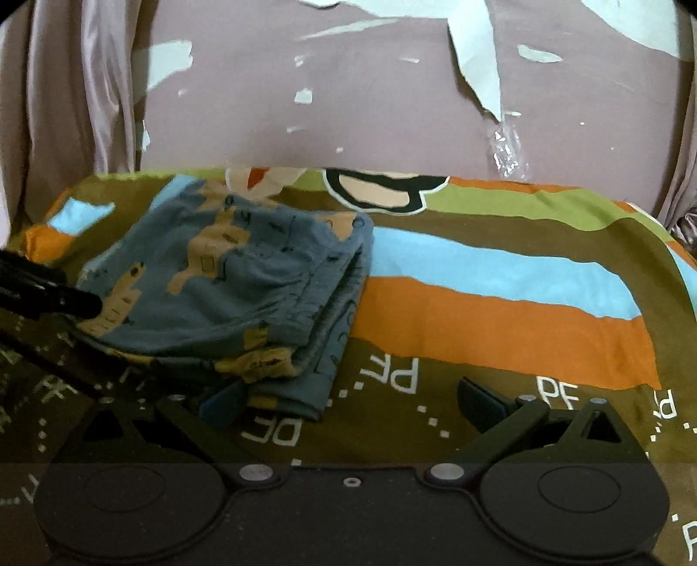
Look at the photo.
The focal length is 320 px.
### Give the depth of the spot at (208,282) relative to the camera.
roughly 8.1in

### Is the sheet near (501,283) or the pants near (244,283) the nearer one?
the pants

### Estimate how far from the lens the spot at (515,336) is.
roughly 8.0in

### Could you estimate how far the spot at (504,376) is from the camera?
roughly 7.1in

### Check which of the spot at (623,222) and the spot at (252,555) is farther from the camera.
the spot at (623,222)

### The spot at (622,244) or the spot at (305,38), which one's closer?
the spot at (622,244)

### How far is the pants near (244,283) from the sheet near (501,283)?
roughly 7.5in

